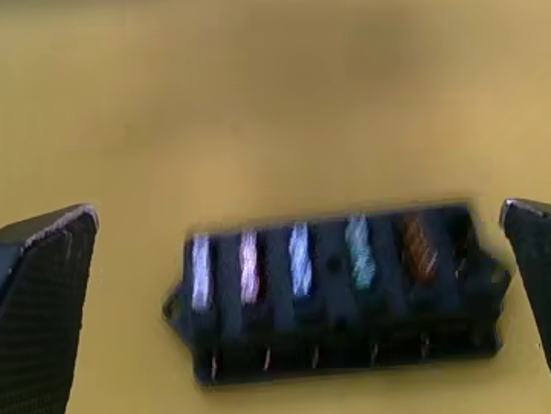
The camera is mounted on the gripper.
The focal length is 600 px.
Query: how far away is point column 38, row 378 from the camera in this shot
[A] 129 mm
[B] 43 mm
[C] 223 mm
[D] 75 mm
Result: D
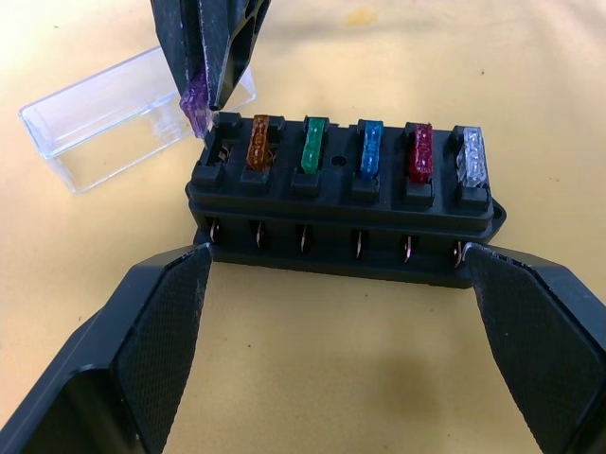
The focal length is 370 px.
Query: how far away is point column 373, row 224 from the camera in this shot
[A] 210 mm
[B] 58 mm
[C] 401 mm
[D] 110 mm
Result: D
